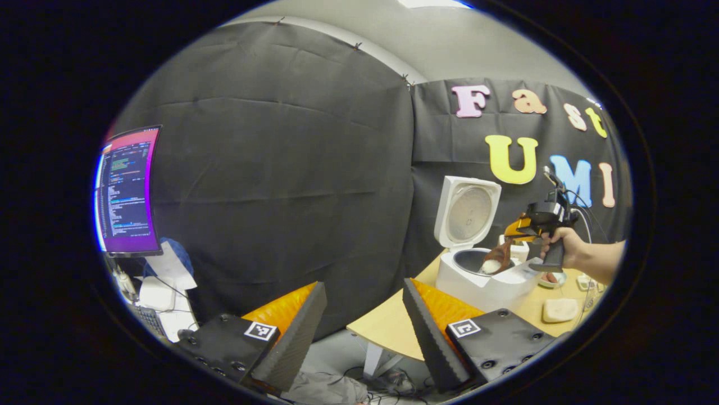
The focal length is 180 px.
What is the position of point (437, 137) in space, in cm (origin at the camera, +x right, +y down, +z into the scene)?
(54.0, -55.1, 110.5)

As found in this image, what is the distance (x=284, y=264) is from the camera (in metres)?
0.673

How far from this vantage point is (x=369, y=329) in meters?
0.395

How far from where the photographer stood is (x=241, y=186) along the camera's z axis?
53.1 centimetres

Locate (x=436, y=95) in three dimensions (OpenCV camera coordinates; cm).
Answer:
(60.6, -100.4, 108.2)

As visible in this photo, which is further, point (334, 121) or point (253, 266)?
point (334, 121)

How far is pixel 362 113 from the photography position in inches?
33.98

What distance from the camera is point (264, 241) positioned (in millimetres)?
612

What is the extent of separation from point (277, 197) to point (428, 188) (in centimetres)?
92.9

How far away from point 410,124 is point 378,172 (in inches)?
23.13

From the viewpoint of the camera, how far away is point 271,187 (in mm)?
611

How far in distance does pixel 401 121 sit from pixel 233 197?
114.5 cm

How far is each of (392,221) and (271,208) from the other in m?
0.743

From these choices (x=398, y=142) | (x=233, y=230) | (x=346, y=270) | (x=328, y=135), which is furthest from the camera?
(x=398, y=142)

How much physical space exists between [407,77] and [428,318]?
76.81 inches

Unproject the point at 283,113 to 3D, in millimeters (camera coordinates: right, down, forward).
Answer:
(-310, -419, 582)

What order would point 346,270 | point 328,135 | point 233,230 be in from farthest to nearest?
point 346,270 > point 328,135 > point 233,230

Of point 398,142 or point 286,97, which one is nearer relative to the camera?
point 286,97

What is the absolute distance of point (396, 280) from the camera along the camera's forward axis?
49.10 inches

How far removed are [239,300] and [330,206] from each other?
0.652 meters

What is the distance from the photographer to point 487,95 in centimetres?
79.2

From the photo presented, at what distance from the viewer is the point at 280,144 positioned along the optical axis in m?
0.602

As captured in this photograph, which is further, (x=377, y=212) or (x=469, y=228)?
(x=377, y=212)
